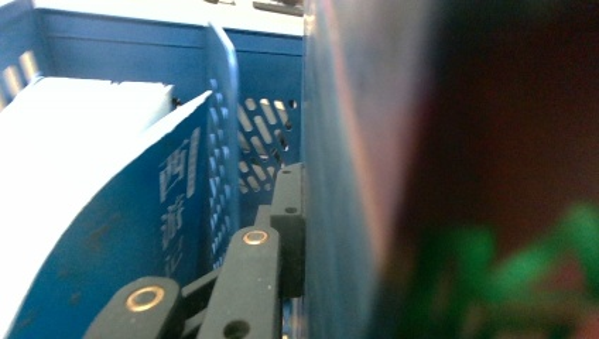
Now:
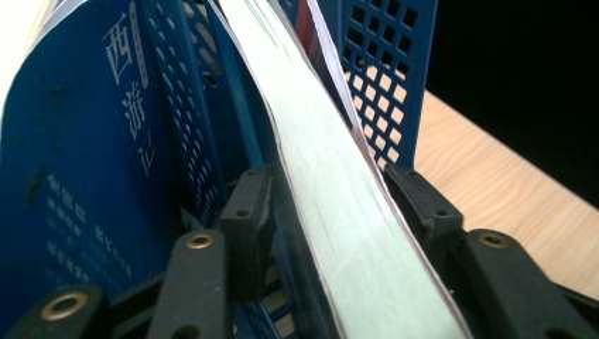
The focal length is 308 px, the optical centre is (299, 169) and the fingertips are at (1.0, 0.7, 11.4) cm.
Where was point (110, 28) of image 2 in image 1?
[169, 155]
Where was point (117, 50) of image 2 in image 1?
[171, 171]
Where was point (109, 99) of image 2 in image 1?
[149, 218]
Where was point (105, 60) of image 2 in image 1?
[156, 183]
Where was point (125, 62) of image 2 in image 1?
[175, 180]
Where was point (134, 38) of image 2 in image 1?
[191, 157]
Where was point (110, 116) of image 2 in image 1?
[145, 235]
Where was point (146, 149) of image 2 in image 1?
[174, 254]
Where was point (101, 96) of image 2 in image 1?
[141, 219]
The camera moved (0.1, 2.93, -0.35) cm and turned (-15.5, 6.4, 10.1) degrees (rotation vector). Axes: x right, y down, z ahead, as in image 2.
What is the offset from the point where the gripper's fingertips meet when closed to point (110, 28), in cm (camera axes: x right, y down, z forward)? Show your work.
Match in image 1: (169, 155)
Lens distortion: small
With the camera's turn undone = (169, 155) rotated by (15.5, -6.4, -10.1) degrees = (111, 95)
Shift in y = 95 - 28 = 67 px
Pixels from centre = 95 - 169 = -74 px
Depth = (focal length * move down - pixels from centre * move ahead) / shift = (308 * 2.93 - (-74) * (-0.35)) / 67 = (902.44 - 25.9) / 67 = 876.54 / 67 = 13.1 cm
Right of the camera = (x - centre x) * depth / focal length = (110 - 299) * 13.1 / 308 = -8.0 cm
Down from the camera = (y - centre y) * depth / focal length = (28 - 169) * 13.1 / 308 = -6.0 cm
From the fingertips = (right, down, depth) - fingertips = (-8.0, -6.0, 13.1) - (1.0, 0.7, 11.4) = (-9.0, -6.7, 1.7) cm
If I closed now, would that point be between the fingertips? no
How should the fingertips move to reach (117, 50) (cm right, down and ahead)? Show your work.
Match in image 1: (171, 171)
Lens distortion: small
With the camera's turn undone = (171, 171) rotated by (15.5, -6.4, -10.1) degrees = (119, 112)
Shift in y = 112 - 50 = 62 px
Pixels from centre = 112 - 169 = -57 px
Depth = (focal length * move down - pixels from centre * move ahead) / shift = (308 * 2.93 - (-57) * (-0.35)) / 62 = (902.44 - 19.95) / 62 = 882.49 / 62 = 14.2 cm
Right of the camera ≈ -8.5 cm
Down from the camera ≈ -5.6 cm
From the fingertips = (right, down, depth) - fingertips = (-8.5, -5.6, 14.2) - (1.0, 0.7, 11.4) = (-9.5, -6.3, 2.8) cm
If I closed now, would that point be between the fingertips? no
